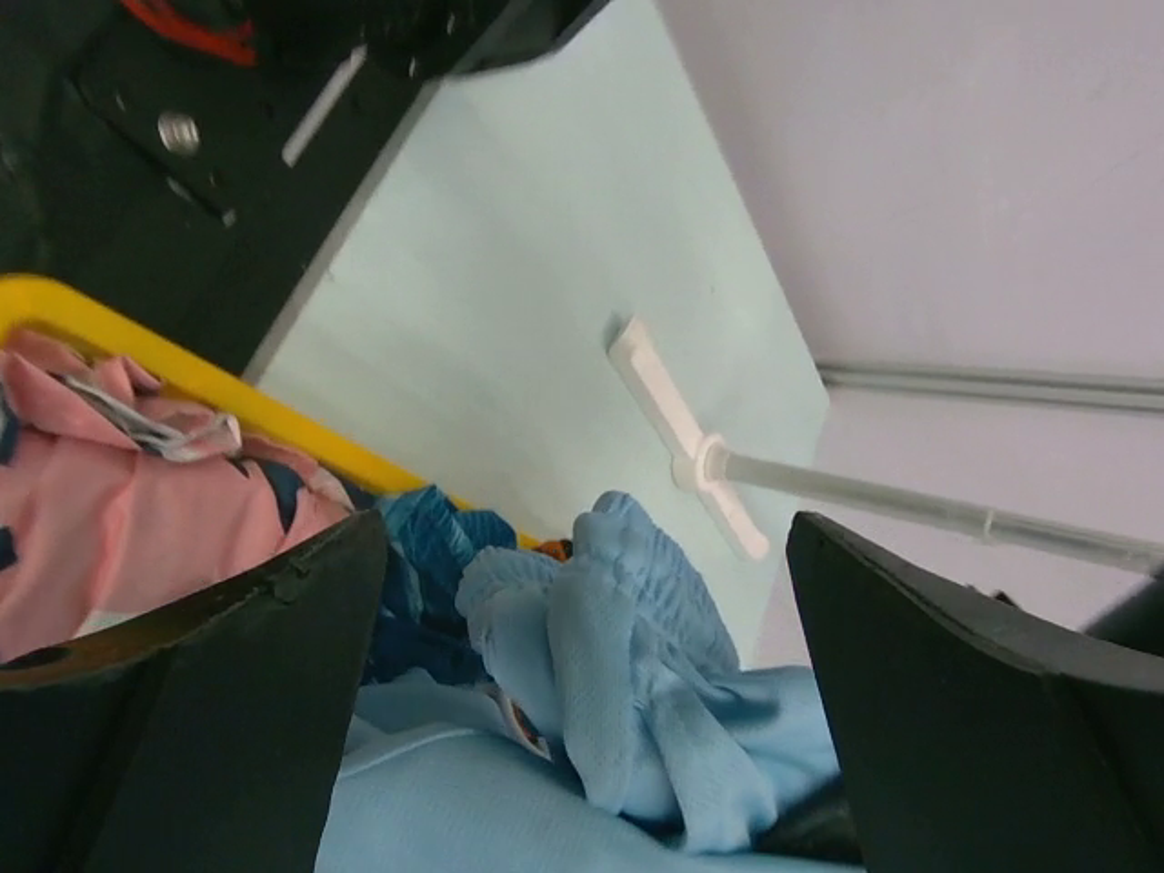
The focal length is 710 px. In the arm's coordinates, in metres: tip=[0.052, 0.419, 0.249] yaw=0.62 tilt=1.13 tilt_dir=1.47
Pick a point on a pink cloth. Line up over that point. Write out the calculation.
Pink cloth: at (128, 528)
Where the gripper would land: (213, 453)
Gap right in the picture ~ -0.030 m
Gap up in the picture ~ -0.019 m
Picture right, in the arm's axes = (cos(yaw), sin(yaw)) = (cos(0.62), sin(0.62)) = (0.814, 0.581)
Picture up, in the arm's axes = (-sin(yaw), cos(yaw)) = (-0.581, 0.814)
Move = gap right * picture right + gap up * picture up = -0.030 * (0.814, 0.581) + (-0.019) * (-0.581, 0.814) = (-0.013, -0.033) m
New position = tip + move = (0.052, 0.419) + (-0.013, -0.033) = (0.039, 0.386) m
Distance to move = sqrt((-0.013)**2 + (-0.033)**2) = 0.035 m
Lined up before moving (within 0.02 m)? 0.035 >= 0.02, so no
